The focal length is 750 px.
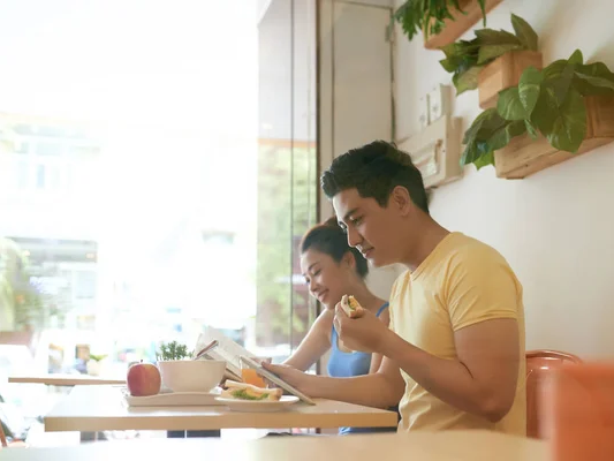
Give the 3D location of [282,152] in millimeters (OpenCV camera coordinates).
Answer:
(-106, -341, 3285)

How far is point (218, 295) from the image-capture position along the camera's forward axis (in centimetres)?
332

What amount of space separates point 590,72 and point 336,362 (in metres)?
0.96

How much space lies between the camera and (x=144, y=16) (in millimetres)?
3267

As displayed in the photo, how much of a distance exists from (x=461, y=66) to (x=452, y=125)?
42cm

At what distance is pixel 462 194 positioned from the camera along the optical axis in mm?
2479

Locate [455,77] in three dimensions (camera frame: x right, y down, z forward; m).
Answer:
(0.42, -0.43, 2.13)

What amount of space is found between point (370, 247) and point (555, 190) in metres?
0.58

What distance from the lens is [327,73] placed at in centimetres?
318

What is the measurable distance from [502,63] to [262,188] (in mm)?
1563

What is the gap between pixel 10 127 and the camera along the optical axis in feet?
10.4

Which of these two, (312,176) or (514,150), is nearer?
(514,150)

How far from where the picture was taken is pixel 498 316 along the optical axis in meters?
1.34

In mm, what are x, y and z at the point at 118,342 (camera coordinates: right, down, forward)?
(-805, 478, 3193)

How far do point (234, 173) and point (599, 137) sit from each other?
1.99 m

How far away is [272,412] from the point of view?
1.21 meters

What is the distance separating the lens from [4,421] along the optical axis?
304cm

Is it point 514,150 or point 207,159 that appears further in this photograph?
point 207,159

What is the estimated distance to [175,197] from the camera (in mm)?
3335

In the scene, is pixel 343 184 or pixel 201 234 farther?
pixel 201 234

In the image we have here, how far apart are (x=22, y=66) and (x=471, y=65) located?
1.98 metres
